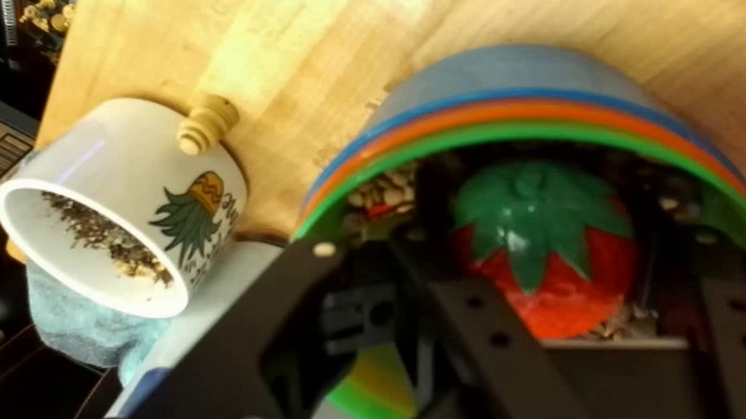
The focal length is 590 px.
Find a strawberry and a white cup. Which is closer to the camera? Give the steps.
Strawberry: at (548, 283), depth ≈ 13.4 cm
White cup: at (124, 146), depth ≈ 22.1 cm
Comparison: 13.4 < 22.1
Answer: strawberry
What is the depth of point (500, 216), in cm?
13.9
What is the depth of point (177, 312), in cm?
24.0
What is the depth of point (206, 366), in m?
0.085
